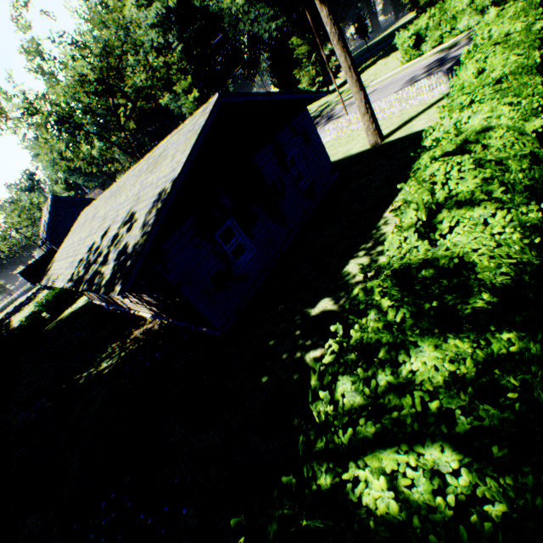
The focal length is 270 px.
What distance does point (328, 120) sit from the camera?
98.9 ft

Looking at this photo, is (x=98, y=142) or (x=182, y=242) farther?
(x=98, y=142)

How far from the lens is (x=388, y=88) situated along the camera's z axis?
26109mm

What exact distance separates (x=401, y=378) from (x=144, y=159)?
45.7ft

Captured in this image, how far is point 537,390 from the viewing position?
2.54 m

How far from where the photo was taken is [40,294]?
2251 inches

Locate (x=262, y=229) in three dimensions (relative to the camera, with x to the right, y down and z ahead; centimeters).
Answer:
(-34, -162, 1049)

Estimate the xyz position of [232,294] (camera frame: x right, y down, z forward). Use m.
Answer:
(-1.34, 0.81, 9.45)

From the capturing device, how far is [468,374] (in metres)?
2.90

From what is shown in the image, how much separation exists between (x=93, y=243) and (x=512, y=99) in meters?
14.7

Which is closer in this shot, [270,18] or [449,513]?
[449,513]

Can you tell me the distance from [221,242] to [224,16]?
51.1m

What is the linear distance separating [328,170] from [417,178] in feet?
28.1

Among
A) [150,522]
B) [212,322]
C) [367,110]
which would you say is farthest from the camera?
[367,110]

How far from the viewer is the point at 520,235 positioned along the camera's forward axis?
3.58 meters

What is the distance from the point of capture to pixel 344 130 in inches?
865

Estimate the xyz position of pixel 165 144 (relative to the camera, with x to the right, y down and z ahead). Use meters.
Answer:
(-4.22, -5.07, 10.84)

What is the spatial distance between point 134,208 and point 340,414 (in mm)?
9374

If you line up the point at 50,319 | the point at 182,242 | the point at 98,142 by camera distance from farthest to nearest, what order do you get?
the point at 98,142 → the point at 50,319 → the point at 182,242

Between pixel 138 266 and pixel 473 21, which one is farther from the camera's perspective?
pixel 473 21

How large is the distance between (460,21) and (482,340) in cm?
3570

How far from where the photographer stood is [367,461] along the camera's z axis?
2.61 metres

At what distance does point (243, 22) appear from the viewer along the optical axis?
4372 cm
